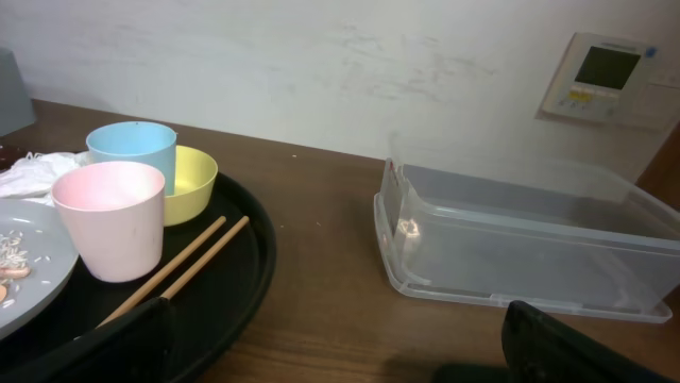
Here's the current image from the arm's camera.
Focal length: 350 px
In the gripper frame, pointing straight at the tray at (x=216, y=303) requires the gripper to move down.
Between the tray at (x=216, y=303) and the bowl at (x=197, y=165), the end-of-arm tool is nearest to the tray.
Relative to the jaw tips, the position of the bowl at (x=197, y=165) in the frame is higher.
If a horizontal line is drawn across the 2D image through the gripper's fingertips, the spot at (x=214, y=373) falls below it.
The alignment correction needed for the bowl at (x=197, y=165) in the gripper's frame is 170 mm left and 73 mm down.
